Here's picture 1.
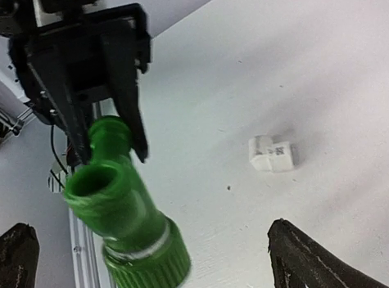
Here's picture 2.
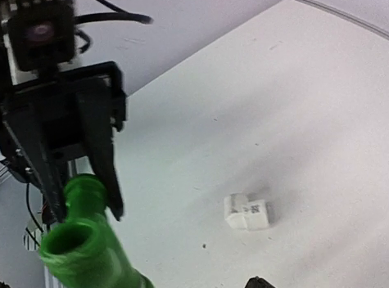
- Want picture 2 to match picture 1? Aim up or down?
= down
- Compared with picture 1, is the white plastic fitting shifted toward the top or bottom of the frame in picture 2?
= bottom
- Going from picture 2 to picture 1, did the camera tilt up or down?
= down
